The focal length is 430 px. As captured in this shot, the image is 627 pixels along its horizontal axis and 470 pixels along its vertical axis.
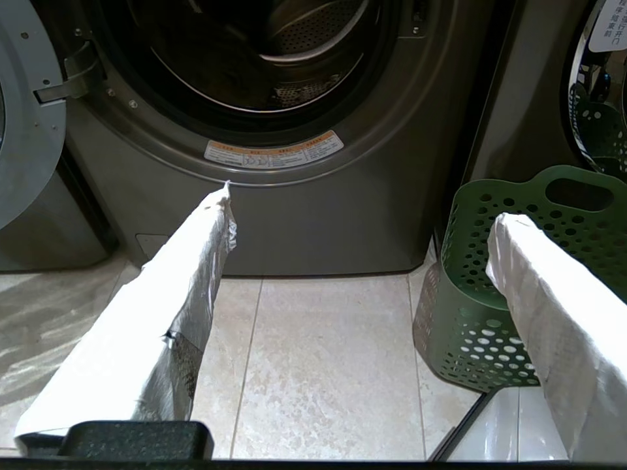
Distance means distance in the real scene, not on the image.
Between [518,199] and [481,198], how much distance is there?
6.2 cm

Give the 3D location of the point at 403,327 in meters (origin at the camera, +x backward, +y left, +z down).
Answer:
(-0.900, -0.190, 0.196)

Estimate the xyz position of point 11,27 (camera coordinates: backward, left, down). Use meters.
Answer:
(-0.519, 0.362, -0.249)

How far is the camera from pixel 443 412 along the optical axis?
2.546 ft

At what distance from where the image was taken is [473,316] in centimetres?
60.4

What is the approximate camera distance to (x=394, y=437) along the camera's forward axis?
29.59 inches

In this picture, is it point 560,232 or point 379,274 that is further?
point 379,274

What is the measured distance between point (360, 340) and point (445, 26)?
1.947 ft

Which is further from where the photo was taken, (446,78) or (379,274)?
(379,274)

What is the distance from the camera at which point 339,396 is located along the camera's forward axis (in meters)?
0.805

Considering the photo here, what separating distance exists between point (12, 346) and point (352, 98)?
2.798 ft

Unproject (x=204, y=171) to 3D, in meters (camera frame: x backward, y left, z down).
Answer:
(-0.769, 0.196, -0.113)

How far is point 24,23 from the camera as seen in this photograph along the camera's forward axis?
52.4cm

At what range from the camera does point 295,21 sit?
1.095 meters

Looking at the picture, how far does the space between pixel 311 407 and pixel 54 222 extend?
64.5cm

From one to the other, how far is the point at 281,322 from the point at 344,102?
47.6cm

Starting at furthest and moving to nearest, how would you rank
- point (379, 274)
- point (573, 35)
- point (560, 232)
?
1. point (379, 274)
2. point (560, 232)
3. point (573, 35)

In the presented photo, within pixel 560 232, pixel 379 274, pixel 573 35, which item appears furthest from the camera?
pixel 379 274

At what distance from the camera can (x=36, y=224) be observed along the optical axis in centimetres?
89.2

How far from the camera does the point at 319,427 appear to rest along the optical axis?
769 mm

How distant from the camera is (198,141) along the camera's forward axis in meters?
0.752

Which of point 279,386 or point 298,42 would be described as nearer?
point 279,386

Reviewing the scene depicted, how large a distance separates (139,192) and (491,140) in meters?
0.632
